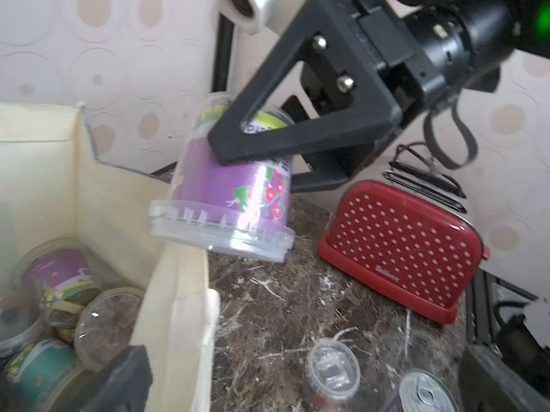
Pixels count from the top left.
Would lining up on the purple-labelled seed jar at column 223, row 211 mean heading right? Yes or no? no
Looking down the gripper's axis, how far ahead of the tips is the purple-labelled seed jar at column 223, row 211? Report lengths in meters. 0.052 m
